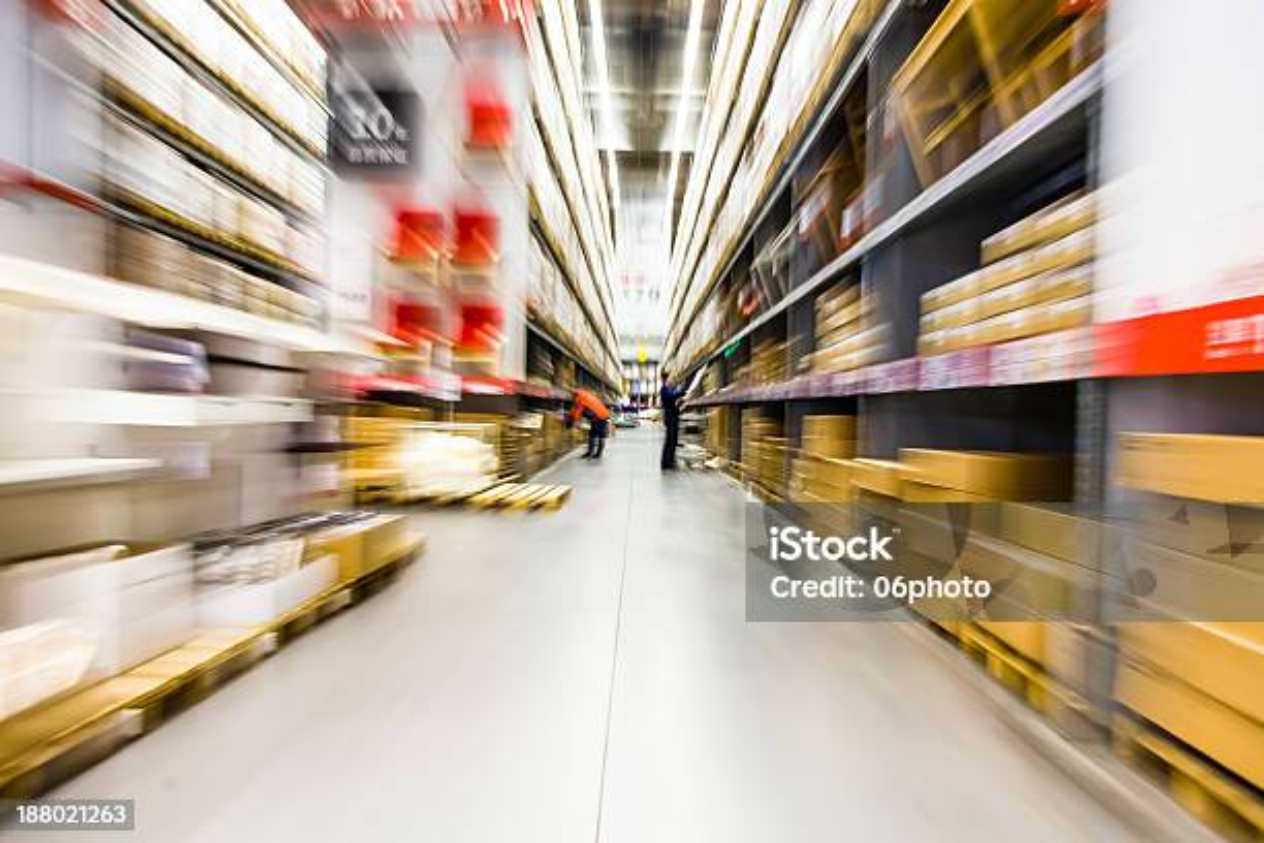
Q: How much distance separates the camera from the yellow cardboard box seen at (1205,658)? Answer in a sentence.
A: That's 4.5 ft.
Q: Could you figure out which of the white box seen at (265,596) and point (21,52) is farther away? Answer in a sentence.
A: I'd go with point (21,52).
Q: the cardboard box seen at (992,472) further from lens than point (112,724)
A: yes
